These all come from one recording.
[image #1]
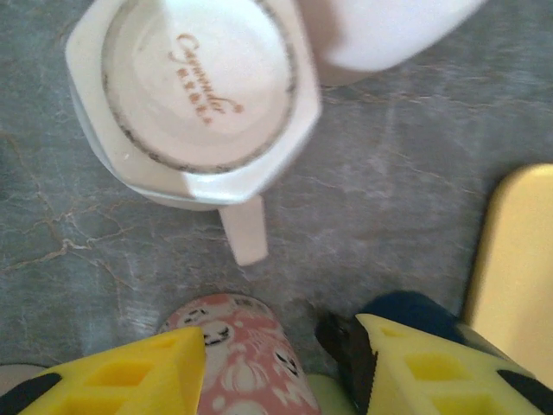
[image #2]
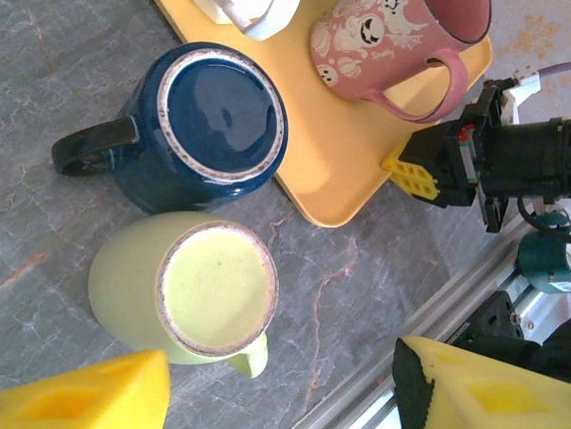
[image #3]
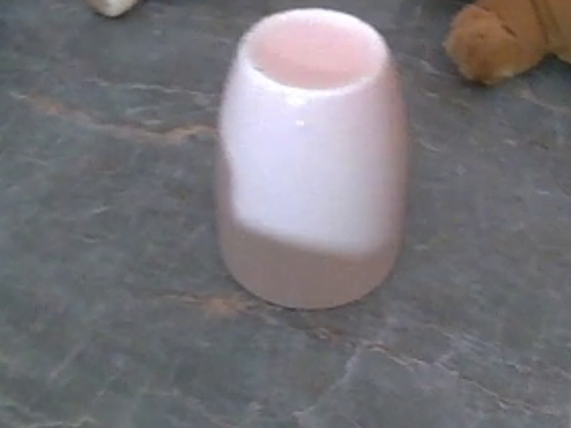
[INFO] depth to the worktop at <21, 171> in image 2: 22 cm
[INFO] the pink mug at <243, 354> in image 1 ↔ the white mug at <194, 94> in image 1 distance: 12 cm
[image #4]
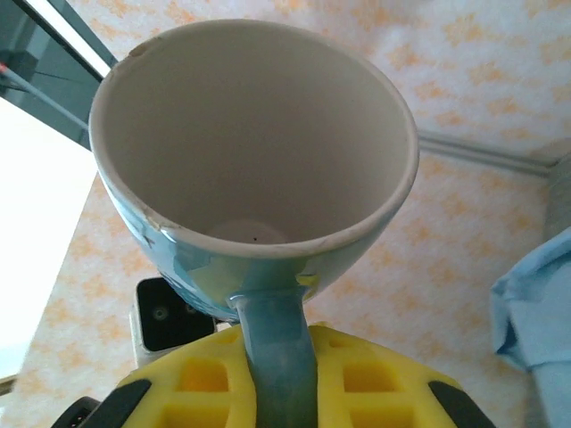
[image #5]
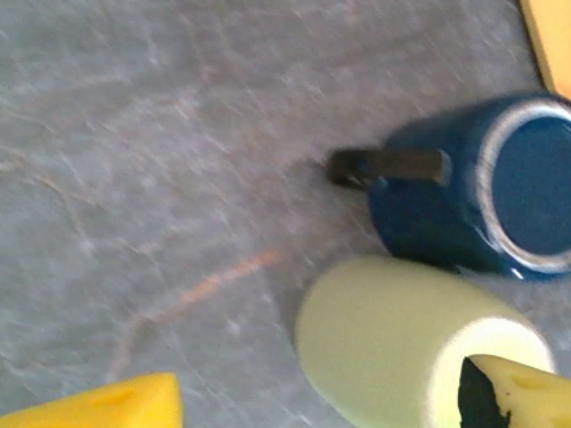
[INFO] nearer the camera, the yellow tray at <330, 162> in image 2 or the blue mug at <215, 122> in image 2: The blue mug
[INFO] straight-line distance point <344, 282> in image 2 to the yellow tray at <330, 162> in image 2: 11 cm
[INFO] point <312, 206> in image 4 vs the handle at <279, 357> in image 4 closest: The handle at <279, 357> in image 4
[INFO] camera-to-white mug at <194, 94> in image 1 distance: 8 cm
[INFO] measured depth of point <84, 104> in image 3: 43 cm
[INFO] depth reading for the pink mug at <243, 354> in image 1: 15 cm
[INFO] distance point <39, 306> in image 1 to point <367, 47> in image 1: 21 cm
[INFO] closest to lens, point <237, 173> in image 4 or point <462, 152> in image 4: Point <237, 173> in image 4
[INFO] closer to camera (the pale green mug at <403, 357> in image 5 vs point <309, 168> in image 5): The pale green mug at <403, 357> in image 5
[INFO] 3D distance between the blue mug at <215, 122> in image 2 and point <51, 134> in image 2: 11 cm
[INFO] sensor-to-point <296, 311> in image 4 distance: 8 cm
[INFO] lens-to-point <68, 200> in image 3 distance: 38 cm
